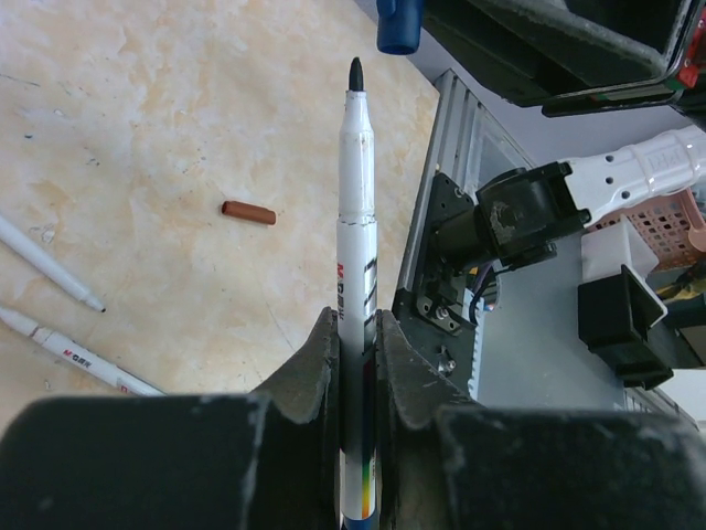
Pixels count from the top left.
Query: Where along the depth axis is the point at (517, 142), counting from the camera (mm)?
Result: Somewhere near 734 millimeters.
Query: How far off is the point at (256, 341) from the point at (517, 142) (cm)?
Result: About 60.4 centimeters, straight-line.
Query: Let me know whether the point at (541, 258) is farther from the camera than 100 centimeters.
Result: no
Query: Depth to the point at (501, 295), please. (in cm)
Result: The camera is 55.5 centimeters from the point at (501, 295).
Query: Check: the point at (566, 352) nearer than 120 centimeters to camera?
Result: yes
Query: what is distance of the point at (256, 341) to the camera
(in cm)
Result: 31.7 centimeters, roughly.
